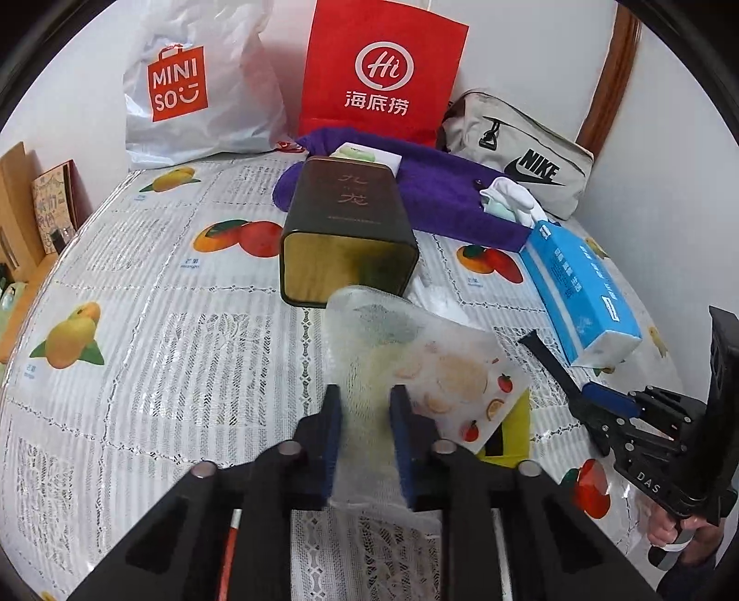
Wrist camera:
### In this picture, how far from the camera is the spot at [184, 269]? Answer in a sentence.
In camera coordinates, the spot at [184, 269] has a depth of 190 millimeters.

### Could you estimate how far the spot at [496, 481] is from the camera? Answer in a sentence.
Seen from the camera, the spot at [496, 481] lies at a depth of 65 millimeters.

### camera to the spot at [603, 317] distance pls
Answer in a sentence.
The spot at [603, 317] appears at a camera distance of 175 millimeters.

